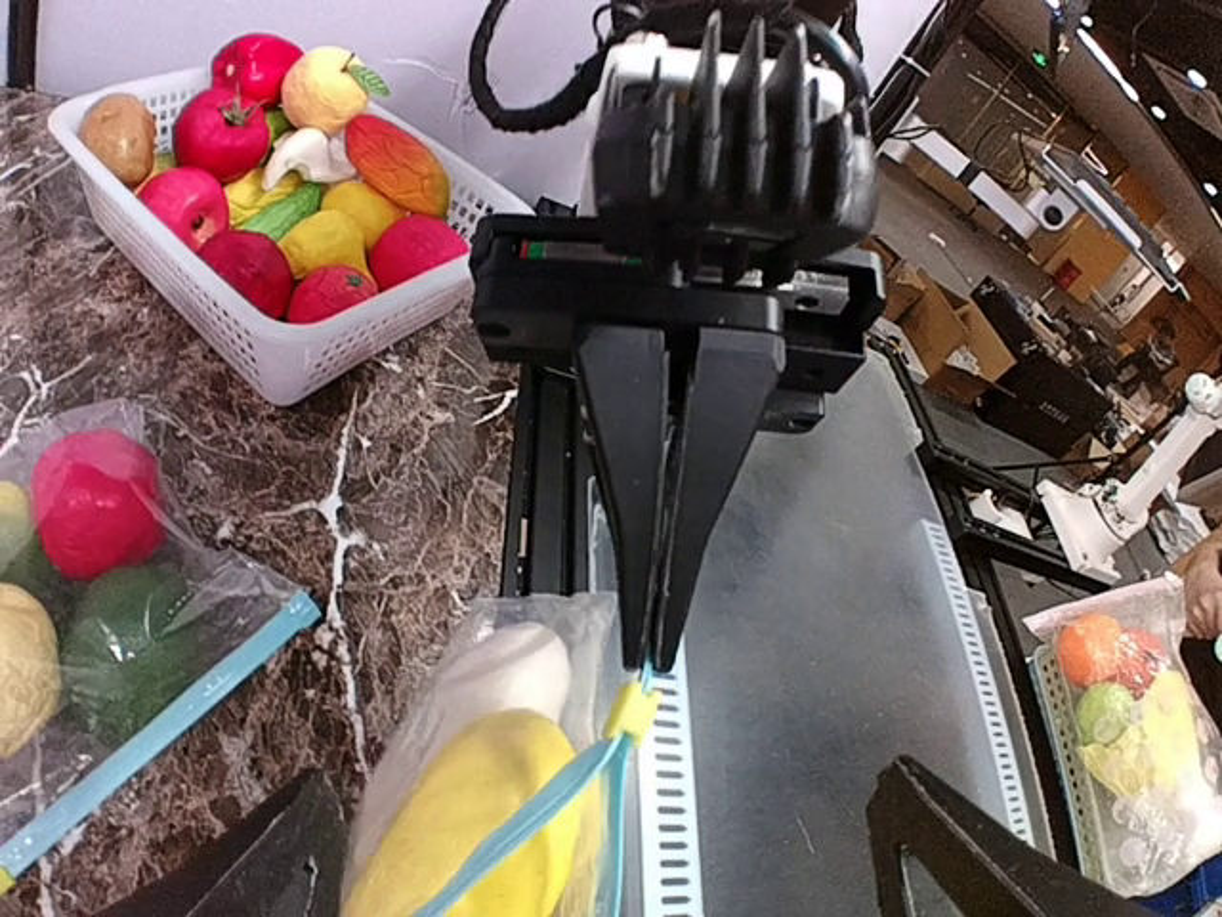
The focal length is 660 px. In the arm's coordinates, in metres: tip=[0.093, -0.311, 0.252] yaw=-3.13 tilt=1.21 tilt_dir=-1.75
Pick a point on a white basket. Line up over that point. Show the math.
White basket: at (285, 356)
Where the gripper would land: (390, 892)
Gap right in the picture ≈ -0.116 m
Gap up in the picture ≈ 0.244 m
Picture right, in the arm's axes = (cos(yaw), sin(yaw)) = (cos(-3.13), sin(-3.13)) = (-1.000, -0.012)
Picture up, in the arm's axes = (-sin(yaw), cos(yaw)) = (0.012, -1.000)
Move = gap right × picture right + gap up × picture up = -0.116 × (-1.000, -0.012) + 0.244 × (0.012, -1.000) = (0.119, -0.243) m
Goal = tip + move = (0.093, -0.311) + (0.119, -0.243) = (0.212, -0.554) m
Length of the move = √(0.119² + (-0.243)²) = 0.271 m
Already lined up (within 0.02 m)? 0.271 ≥ 0.02, so no
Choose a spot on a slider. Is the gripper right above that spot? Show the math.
Slider: at (629, 713)
Where the gripper would land: (390, 892)
Gap right in the picture ≈ 0.020 m
Gap up in the picture ≈ 0.031 m
Picture right, in the arm's axes = (cos(yaw), sin(yaw)) = (cos(-3.13), sin(-3.13)) = (-1.000, -0.012)
Picture up, in the arm's axes = (-sin(yaw), cos(yaw)) = (0.012, -1.000)
Move = gap right × picture right + gap up × picture up = 0.020 × (-1.000, -0.012) + 0.031 × (0.012, -1.000) = (-0.020, -0.031) m
Goal = tip + move = (0.093, -0.311) + (-0.020, -0.031) = (0.073, -0.342) m
Length of the move = √((-0.020)² + (-0.031)²) = 0.037 m
Lined up (within 0.02 m)? 0.037 ≥ 0.02, so no
